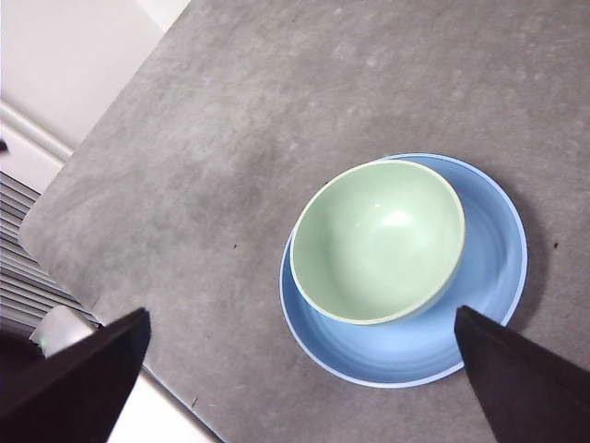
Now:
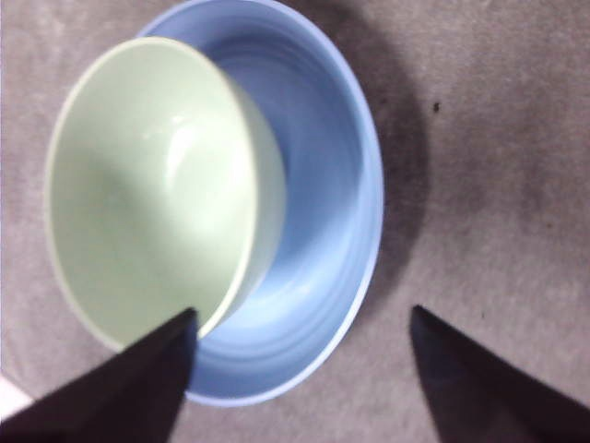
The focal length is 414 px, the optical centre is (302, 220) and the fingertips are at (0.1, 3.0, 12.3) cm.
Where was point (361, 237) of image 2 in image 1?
[496, 306]
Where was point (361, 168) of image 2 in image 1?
[504, 264]
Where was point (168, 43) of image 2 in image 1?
[417, 166]
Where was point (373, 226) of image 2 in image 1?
[511, 300]
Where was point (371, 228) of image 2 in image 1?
[509, 301]
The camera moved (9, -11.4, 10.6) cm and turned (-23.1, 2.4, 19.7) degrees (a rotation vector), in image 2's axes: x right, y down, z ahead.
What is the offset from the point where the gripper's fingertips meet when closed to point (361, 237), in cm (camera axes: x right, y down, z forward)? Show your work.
Match in image 1: (496, 306)
Lens distortion: small
Corrected for the turn = (496, 306) rotated by (23.1, -2.4, -19.7) degrees = (470, 71)
Parallax in y = 71 - 237 = -166 px
Pixels from centre = 71 - 220 = -149 px
Depth = (focal length * move down - pixels from centre * move ahead) / parallax = (414 * (-11.4) - (-149) * 10.6) / (-166) = (-4719.6 - (-1579.4)) / (-166) = -3140.2 / (-166) = 18.9 cm
Right of the camera = (x - centre x) * depth / focal length = (361 - 302) * 18.9 / 414 = 2.7 cm
Down from the camera = (y - centre y) * depth / focal length = (237 - 220) * 18.9 / 414 = 0.8 cm
From the fingertips = (right, down, depth) - fingertips = (2.7, 0.8, 18.9) - (0.1, 3.0, 12.3) = (2.6, -2.2, 6.6) cm
Between the fingers? no
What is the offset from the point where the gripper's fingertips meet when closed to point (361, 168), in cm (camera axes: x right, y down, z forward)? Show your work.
Match in image 1: (504, 264)
Lens distortion: small
Corrected for the turn = (504, 264) rotated by (23.1, -2.4, -19.7) degrees = (470, 24)
Parallax in y = 24 - 168 = -144 px
Pixels from centre = 24 - 220 = -196 px
Depth = (focal length * move down - pixels from centre * move ahead) / parallax = (414 * (-11.4) - (-196) * 10.6) / (-144) = (-4719.6 - (-2077.6)) / (-144) = -2642 / (-144) = 18.3 cm
Right of the camera = (x - centre x) * depth / focal length = (361 - 302) * 18.3 / 414 = 2.6 cm
Down from the camera = (y - centre y) * depth / focal length = (168 - 220) * 18.3 / 414 = -2.3 cm
From the fingertips = (right, down, depth) - fingertips = (2.6, -2.3, 18.3) - (0.1, 3.0, 12.3) = (2.5, -5.3, 6.0) cm
Between the fingers? no
